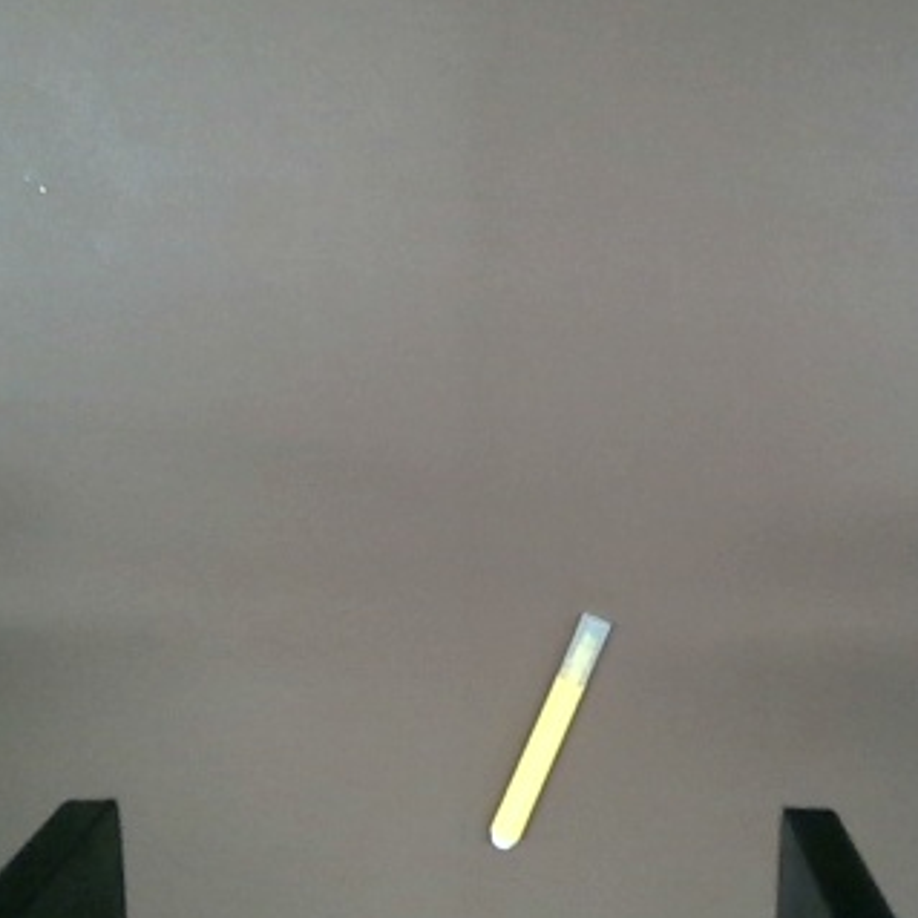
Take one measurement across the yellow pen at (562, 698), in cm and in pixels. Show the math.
Real size ≈ 13.5 cm
Edge pixels: (498, 848), (599, 616)
Apparent size = √((599 - 498)² + (848 - 616)²) = 253 px
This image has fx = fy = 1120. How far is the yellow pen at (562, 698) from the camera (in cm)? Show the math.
Depth = focal length × real size / apparent size = 1120 × 13.5 / 253 = 59.8 cm
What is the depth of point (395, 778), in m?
0.580
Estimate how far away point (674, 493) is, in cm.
56.2
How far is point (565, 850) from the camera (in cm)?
58.3
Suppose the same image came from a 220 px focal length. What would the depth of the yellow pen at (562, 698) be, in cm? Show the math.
Depth = focal length × real size / apparent size = 220 × 13.5 / 253 = 11.7 cm
